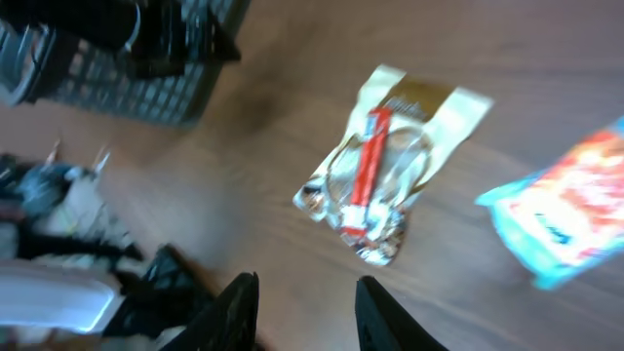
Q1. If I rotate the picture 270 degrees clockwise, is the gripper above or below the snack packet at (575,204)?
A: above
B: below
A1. B

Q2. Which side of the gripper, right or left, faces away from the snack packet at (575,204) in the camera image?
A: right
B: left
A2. B

